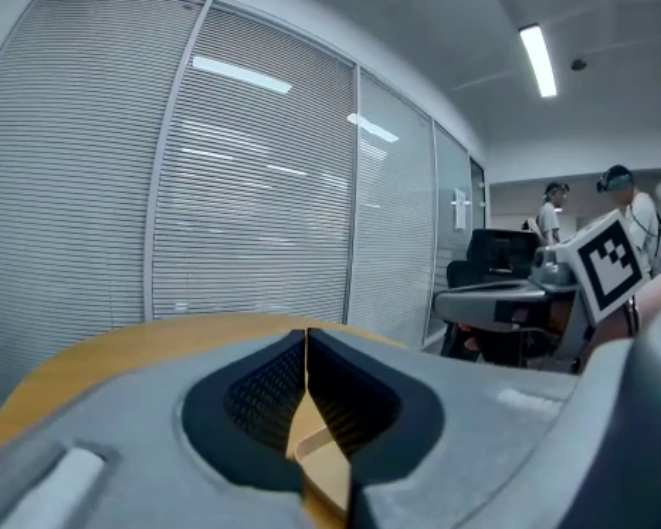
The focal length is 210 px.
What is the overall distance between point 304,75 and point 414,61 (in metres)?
1.672

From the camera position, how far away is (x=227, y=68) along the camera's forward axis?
0.726 metres

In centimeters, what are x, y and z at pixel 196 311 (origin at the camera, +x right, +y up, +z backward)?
(-59.6, -23.0, -87.0)

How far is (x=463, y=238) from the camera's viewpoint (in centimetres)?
253.3

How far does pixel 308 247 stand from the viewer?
3.887 feet

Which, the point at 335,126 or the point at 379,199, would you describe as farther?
the point at 379,199

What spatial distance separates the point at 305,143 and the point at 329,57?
0.754 m

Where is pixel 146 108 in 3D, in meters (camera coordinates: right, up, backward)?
(-0.791, 0.641, -0.570)

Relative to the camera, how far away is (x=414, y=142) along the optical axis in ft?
5.592

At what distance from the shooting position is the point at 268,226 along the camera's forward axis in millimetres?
1023

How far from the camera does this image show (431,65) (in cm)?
185.5

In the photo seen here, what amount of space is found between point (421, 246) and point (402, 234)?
34.7 centimetres

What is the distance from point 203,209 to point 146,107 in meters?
0.543

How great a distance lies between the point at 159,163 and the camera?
2.171ft

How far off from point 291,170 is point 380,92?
1137 millimetres

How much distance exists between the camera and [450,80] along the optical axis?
7.056 ft

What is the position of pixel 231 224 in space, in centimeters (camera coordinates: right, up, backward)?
(-45.5, 17.5, -91.2)

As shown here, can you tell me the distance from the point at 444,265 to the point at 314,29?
2.503 meters

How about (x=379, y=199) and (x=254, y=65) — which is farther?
(x=379, y=199)

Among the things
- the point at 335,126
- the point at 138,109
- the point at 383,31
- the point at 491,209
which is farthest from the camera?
the point at 491,209

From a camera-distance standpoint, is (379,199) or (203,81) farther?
(379,199)

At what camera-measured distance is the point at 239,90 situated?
79.1 cm

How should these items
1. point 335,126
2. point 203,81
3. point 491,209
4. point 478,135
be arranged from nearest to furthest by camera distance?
point 203,81, point 335,126, point 478,135, point 491,209
